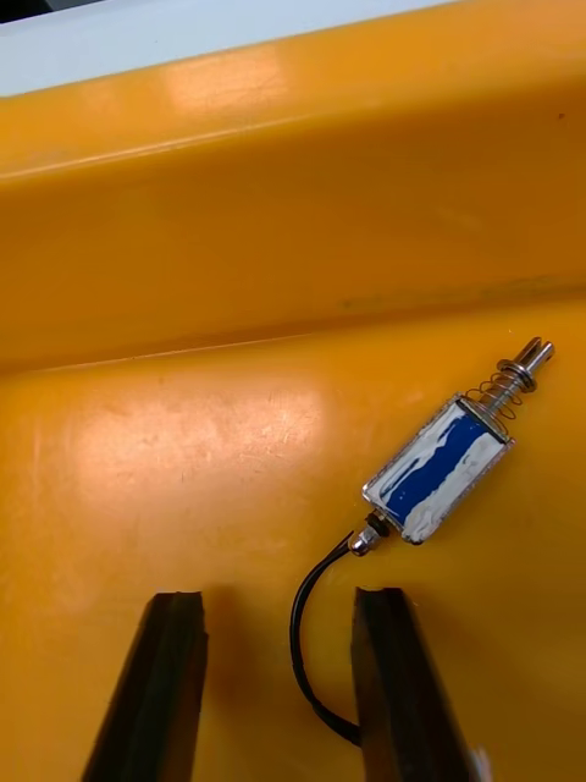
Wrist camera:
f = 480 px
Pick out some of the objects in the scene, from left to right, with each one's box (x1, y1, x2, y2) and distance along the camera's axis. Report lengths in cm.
- yellow plastic tray: [0, 0, 586, 782], 9.9 cm
- blue metal solenoid: [348, 337, 554, 556], 10.0 cm

